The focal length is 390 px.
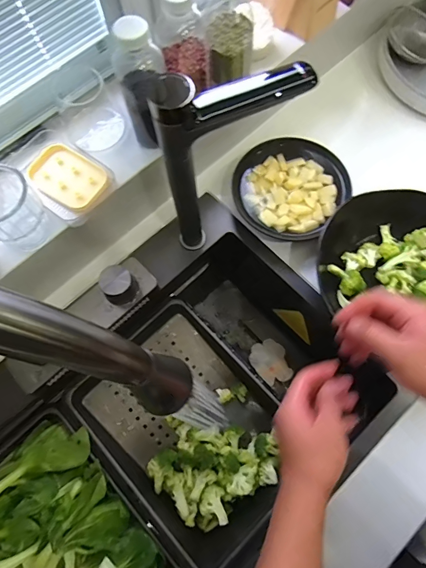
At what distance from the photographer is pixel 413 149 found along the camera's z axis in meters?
0.761

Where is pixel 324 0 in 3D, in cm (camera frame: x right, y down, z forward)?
(17.4, -44.2, 59.8)

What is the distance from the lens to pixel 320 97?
81.4cm

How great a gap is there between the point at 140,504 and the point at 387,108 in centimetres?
82.5

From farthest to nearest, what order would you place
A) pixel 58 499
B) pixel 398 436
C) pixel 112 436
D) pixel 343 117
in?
1. pixel 343 117
2. pixel 112 436
3. pixel 58 499
4. pixel 398 436

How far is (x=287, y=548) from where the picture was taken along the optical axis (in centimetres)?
34.5

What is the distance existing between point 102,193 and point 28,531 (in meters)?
0.488

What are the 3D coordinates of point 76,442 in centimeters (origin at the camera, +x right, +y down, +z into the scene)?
(-20.7, 24.0, 59.5)

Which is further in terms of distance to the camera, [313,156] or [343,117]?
[343,117]

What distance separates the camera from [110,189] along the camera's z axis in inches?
21.73

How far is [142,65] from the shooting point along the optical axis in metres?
0.465

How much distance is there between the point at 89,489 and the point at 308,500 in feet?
1.172

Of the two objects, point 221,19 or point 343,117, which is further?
point 343,117

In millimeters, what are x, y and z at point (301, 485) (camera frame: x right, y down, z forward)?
(85, 194, 372)

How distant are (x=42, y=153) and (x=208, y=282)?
1.342 ft

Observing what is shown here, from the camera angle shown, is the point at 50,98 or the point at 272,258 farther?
the point at 272,258

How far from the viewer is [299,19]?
0.610m

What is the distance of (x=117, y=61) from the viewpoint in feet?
1.515

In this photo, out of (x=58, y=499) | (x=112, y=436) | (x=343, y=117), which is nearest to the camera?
(x=58, y=499)

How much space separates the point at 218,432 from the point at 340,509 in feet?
0.703

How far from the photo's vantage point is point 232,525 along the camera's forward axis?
60.3 cm

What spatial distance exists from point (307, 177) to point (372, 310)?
1.127 feet

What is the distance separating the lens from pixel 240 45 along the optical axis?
1.764ft
